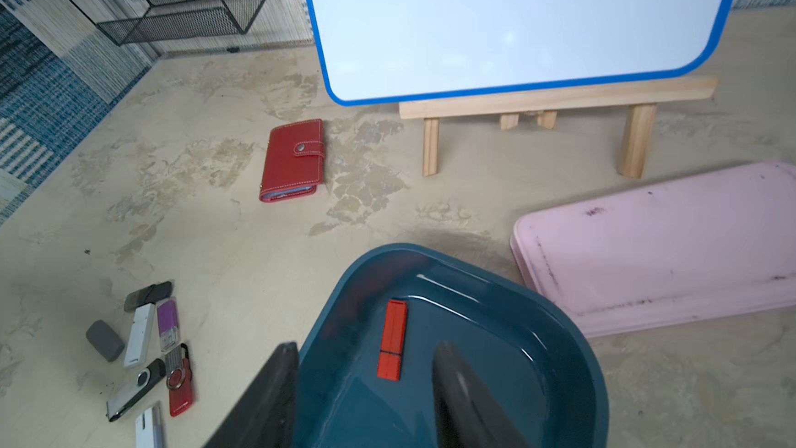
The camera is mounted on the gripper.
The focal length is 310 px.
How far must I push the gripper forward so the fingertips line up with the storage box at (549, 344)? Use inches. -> Around 2.9 in to go.
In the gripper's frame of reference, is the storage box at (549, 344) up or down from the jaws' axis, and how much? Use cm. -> It's 8.6 cm down in the gripper's frame.
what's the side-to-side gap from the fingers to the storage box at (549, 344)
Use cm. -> 11.9 cm right or so.
